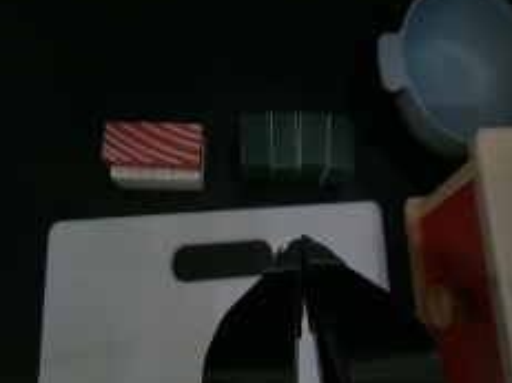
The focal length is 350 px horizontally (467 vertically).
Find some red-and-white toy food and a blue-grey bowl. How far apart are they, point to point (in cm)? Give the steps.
Red-and-white toy food: pixel (151, 149), depth ≈ 28.7 cm
Blue-grey bowl: pixel (468, 63), depth ≈ 35.4 cm
Gap in the image plane ≈ 31.0 cm
Depth gap = 35.4 - 28.7 = 6.7 cm
Distance = √(gap in the image plane² + depth gap²) = √(31.0² + 6.7²) = 31.7 cm
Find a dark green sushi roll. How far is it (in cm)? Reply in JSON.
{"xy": [295, 142], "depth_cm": 28.4}
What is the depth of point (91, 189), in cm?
30.4
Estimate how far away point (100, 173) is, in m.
0.308
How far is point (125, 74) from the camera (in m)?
0.332
